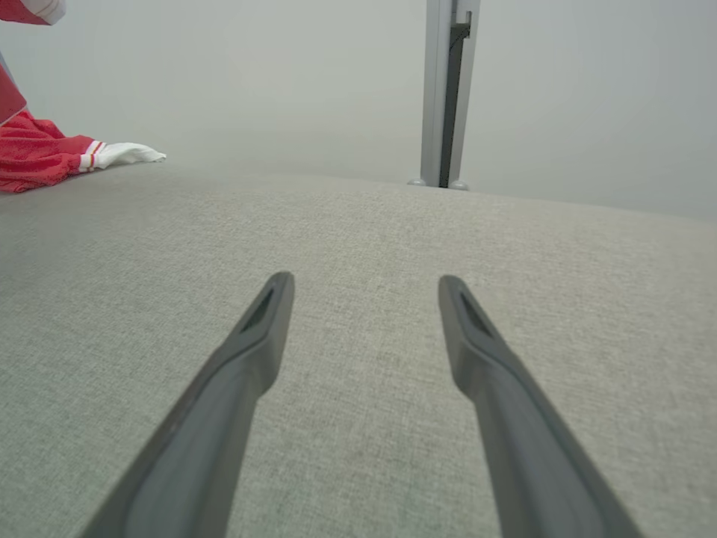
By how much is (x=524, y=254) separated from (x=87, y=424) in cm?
26.9

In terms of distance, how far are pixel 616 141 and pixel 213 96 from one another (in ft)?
2.307

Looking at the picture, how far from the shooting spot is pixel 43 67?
0.798m

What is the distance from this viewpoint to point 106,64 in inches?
29.25

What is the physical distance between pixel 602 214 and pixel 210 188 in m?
0.375

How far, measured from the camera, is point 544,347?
18.4 centimetres

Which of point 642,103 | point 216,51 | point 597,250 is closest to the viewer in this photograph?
point 597,250

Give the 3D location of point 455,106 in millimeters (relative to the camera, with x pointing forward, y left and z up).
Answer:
(579, -157, 262)

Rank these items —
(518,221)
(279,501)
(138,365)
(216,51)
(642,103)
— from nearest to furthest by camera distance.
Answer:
(279,501), (138,365), (518,221), (642,103), (216,51)

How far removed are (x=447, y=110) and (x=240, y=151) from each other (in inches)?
16.60

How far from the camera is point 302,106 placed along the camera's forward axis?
2.154ft

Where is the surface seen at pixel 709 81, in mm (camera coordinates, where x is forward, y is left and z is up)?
(443, -462, 248)

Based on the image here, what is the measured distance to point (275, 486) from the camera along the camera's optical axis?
14.1 centimetres

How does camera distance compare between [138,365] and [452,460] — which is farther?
[138,365]

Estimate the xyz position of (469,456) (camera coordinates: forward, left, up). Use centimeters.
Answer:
(14.4, -4.4, -7.5)

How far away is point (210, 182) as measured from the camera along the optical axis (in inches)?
15.84

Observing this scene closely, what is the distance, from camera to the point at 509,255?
0.827 ft

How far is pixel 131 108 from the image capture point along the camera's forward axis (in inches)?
30.95

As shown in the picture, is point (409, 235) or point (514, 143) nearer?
point (409, 235)

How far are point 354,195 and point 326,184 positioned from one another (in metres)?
0.048

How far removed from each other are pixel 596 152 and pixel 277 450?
610mm

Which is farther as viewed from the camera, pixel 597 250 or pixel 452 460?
pixel 597 250

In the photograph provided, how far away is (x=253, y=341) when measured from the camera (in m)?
0.081
